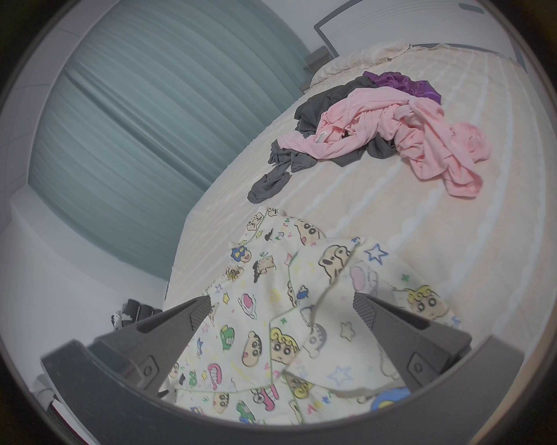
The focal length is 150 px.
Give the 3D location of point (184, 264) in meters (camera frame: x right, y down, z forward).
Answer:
(-0.426, 0.187, 0.600)

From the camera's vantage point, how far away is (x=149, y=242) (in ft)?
4.913

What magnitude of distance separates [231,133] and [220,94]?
1.253 feet

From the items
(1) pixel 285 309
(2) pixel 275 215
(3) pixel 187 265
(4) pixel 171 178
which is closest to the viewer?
(1) pixel 285 309

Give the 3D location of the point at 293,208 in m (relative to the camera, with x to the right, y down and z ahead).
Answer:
(0.032, -0.029, 0.307)

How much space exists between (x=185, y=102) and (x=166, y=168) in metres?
0.633

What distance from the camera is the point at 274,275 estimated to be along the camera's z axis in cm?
23.6

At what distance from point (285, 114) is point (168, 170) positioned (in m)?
1.170

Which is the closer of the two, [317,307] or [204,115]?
[317,307]

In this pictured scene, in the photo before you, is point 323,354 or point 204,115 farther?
point 204,115

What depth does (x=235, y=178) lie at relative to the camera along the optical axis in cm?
73.8

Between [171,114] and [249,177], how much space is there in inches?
46.20

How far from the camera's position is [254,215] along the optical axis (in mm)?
384

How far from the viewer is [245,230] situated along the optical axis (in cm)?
37.7

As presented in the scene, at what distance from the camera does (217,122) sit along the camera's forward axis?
114.1 cm

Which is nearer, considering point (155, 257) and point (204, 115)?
point (204, 115)

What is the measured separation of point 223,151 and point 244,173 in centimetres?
84.1

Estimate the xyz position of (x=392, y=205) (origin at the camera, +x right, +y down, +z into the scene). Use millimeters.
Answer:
(153, -23, 170)

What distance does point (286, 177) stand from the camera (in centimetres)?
37.3

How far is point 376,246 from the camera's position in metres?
0.159

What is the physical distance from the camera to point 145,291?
1.487m

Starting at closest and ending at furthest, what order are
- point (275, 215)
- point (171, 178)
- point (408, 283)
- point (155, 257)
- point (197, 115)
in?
point (408, 283) → point (275, 215) → point (197, 115) → point (171, 178) → point (155, 257)

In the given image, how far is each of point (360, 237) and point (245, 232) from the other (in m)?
0.273
